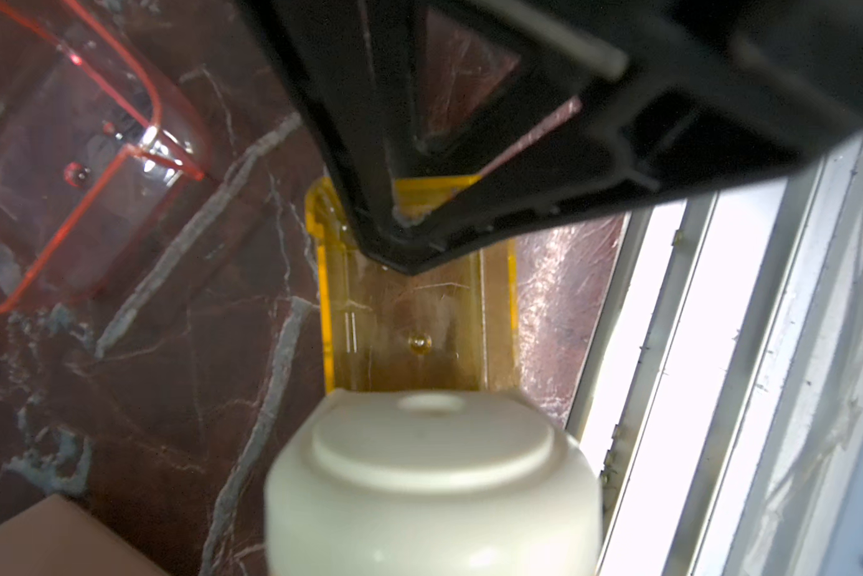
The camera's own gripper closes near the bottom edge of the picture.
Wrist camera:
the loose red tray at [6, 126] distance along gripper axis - 2.5 inches.
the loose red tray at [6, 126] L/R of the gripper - Left.
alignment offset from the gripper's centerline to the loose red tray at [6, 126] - Left by 4.7 inches, up by 3.1 inches.
